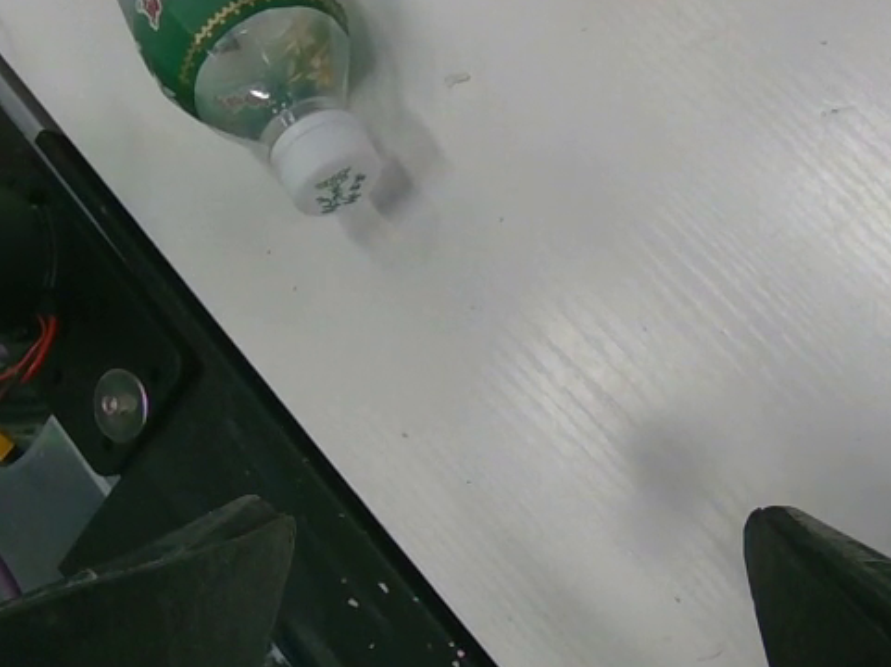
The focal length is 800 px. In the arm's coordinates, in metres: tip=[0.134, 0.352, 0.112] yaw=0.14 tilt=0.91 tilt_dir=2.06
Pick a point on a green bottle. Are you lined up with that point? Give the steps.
Green bottle: at (249, 34)
Where the gripper would land, going straight down: (655, 469)
Error right in the picture ≈ -0.107 m
Error up in the picture ≈ 0.127 m
Picture right, in the arm's axes = (cos(yaw), sin(yaw)) = (cos(0.14), sin(0.14)) = (0.990, 0.140)
Picture up, in the arm's axes = (-sin(yaw), cos(yaw)) = (-0.140, 0.990)
Move = error right · picture right + error up · picture up = -0.107 · (0.990, 0.140) + 0.127 · (-0.140, 0.990) = (-0.124, 0.111) m
Goal = tip + move = (0.134, 0.352) + (-0.124, 0.111) = (0.010, 0.463) m
Length of the move = √((-0.124)² + 0.111²) = 0.166 m
Lined up (within 0.02 m)? 0.166 ≥ 0.02, so no
